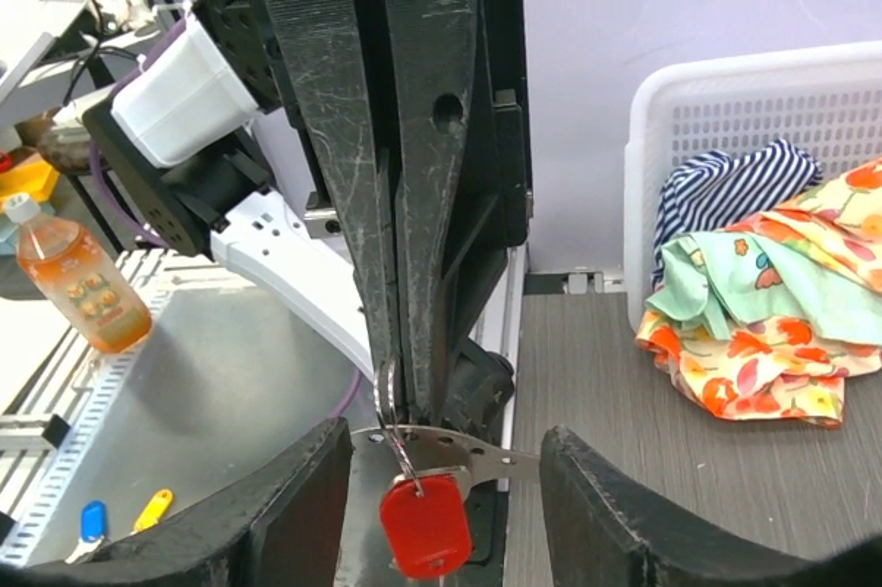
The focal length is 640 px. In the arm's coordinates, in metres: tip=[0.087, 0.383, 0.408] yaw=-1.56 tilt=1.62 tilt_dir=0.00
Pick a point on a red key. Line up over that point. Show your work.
Red key: at (422, 518)
Going straight down, the gripper lands at: (450, 465)
Offset right in the image ≈ -0.008 m
Offset up in the image ≈ -0.010 m
Image right, in the arm's axes = (cos(yaw), sin(yaw)) = (cos(-1.56), sin(-1.56)) = (0.011, -1.000)
Image up, in the arm's axes = (-sin(yaw), cos(yaw)) = (1.000, 0.011)
Move = offset right · image right + offset up · image up = -0.008 · (0.011, -1.000) + (-0.010) · (1.000, 0.011) = (-0.010, 0.008) m
Goal = tip + move = (0.087, 0.383) + (-0.010, 0.008) = (0.077, 0.391) m
Length of the move = √((-0.010)² + 0.008²) = 0.013 m
Lined up before moving (within 0.02 m)? 0.013 < 0.02, so yes
